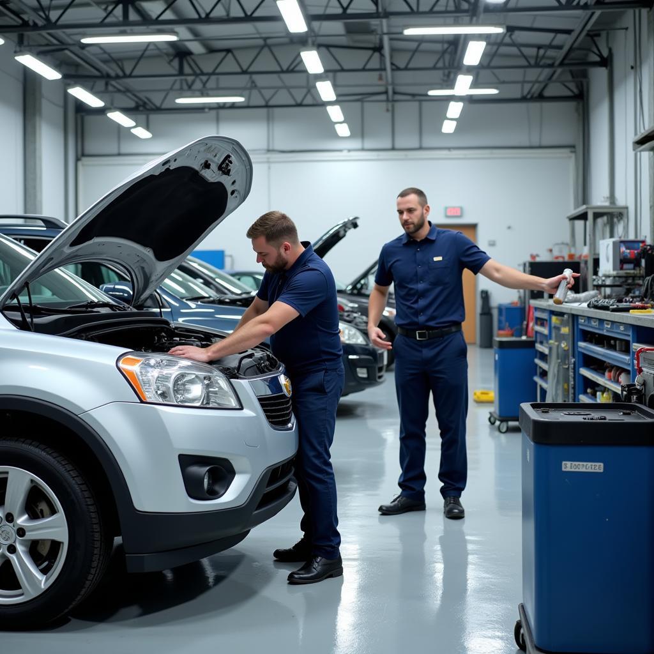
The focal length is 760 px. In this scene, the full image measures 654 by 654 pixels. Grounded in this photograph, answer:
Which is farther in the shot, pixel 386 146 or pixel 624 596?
pixel 386 146

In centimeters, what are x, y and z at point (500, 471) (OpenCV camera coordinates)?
(112, 93, 487)

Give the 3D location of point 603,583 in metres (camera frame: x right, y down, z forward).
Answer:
(0.75, 0.69, 2.04)

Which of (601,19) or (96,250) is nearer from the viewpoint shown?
(96,250)

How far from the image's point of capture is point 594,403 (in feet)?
7.89

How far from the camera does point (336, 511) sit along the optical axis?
304 cm

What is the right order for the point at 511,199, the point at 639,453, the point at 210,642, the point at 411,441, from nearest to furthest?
1. the point at 639,453
2. the point at 210,642
3. the point at 411,441
4. the point at 511,199

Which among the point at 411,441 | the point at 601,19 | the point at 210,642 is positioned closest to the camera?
the point at 210,642

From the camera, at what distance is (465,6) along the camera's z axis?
12773mm

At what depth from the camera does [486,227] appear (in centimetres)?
1694

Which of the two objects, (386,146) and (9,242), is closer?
(9,242)

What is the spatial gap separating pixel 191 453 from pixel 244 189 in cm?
137

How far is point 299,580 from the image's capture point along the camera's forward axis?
291 centimetres

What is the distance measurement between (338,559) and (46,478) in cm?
122

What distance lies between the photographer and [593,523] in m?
2.04

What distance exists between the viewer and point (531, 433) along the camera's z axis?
2.09 metres

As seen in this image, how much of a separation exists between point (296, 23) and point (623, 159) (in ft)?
22.2

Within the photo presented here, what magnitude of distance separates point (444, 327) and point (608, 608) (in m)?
1.99

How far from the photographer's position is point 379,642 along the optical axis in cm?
240

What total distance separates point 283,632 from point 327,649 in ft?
0.64

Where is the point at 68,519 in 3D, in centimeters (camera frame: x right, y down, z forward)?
(-82, 61, 239)

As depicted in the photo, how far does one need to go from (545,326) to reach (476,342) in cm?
1018

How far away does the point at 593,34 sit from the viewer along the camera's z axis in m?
14.0
